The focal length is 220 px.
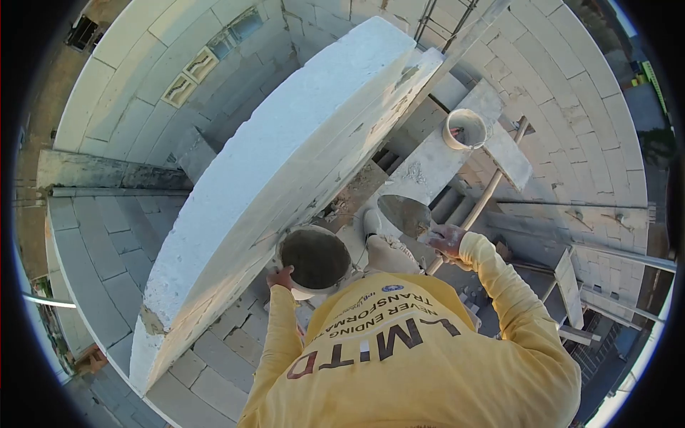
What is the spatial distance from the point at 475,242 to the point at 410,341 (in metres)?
0.265

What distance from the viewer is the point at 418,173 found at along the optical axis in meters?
1.302

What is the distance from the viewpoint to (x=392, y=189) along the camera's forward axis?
4.317 ft

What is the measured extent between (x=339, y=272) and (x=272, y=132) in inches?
27.10

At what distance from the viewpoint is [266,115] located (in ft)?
0.730

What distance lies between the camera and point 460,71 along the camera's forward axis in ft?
4.541

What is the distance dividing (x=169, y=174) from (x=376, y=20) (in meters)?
1.867

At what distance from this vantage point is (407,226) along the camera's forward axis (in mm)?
556

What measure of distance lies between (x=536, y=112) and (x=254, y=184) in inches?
74.90

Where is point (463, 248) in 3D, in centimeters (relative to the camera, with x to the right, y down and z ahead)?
(23.0, 8.0, 38.8)

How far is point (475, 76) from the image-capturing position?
1.339m

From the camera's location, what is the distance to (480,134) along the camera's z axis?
113.4 cm

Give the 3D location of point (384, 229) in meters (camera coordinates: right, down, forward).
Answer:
(0.218, 0.128, 1.291)

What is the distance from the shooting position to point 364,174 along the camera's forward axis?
312.6 centimetres

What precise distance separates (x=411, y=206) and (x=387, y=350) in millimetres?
399

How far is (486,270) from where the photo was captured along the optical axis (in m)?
0.347

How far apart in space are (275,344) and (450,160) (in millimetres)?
1347

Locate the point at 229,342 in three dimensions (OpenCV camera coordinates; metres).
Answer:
(-0.636, 0.723, 0.891)
